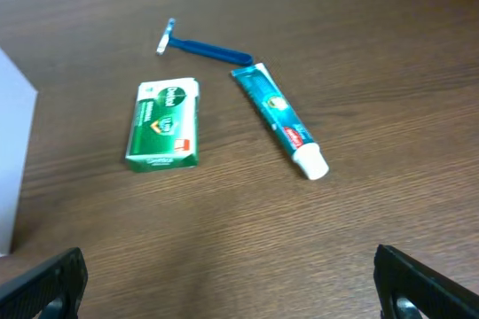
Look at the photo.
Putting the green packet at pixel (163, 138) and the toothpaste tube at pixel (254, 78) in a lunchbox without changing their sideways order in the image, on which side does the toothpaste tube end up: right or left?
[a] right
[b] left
[a]
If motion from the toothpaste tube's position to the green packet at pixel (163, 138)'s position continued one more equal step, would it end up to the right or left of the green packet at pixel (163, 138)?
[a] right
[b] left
[b]
